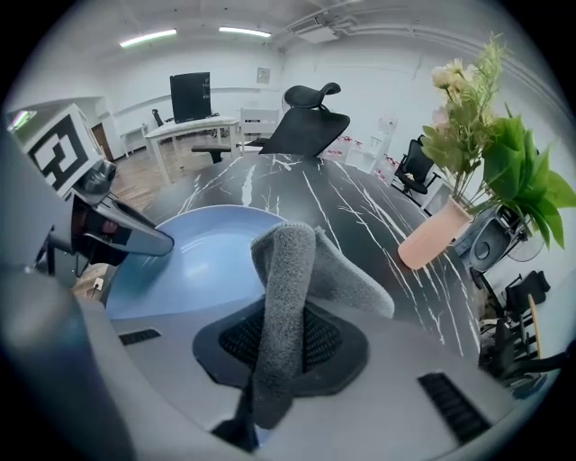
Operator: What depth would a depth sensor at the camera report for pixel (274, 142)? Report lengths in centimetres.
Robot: 75 cm.
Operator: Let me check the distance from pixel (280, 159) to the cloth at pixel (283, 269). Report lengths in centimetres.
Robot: 41 cm.
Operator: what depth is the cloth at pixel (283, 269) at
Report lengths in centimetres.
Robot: 9 cm.
